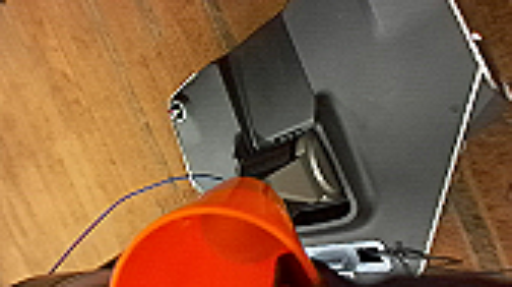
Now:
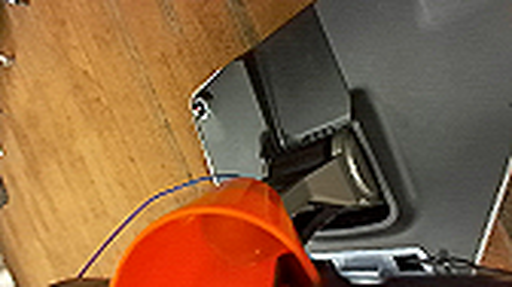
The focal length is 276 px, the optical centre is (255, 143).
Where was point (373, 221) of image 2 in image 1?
[333, 218]
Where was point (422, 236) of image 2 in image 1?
[379, 230]
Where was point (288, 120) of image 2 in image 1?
[259, 123]
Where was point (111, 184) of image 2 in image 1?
[91, 187]
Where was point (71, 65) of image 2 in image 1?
[49, 67]
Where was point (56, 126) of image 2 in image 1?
[34, 129]
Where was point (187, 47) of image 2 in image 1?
[166, 50]
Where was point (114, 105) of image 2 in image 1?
[94, 107]
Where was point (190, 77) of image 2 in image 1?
[169, 80]
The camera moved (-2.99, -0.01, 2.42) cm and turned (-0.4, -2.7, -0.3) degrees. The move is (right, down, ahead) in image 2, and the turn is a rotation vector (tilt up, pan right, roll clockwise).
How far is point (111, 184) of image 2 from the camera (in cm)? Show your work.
Match in image 1: (91, 187)
Lens distortion: small
Corrected for the turn = (91, 187) rotated by (0.4, 2.7, 0.3) degrees = (108, 183)
Shift in x = 108 − 111 = -3 px, too small to triangulate
Estimated depth ≈ 180.5 cm
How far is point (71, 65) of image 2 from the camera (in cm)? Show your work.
Match in image 1: (49, 67)
Lens distortion: small
Corrected for the turn = (49, 67) rotated by (0.4, 2.7, 0.3) degrees = (69, 66)
Shift in x = 69 − 71 = -2 px, too small to triangulate
Estimated depth ≈ 165.7 cm
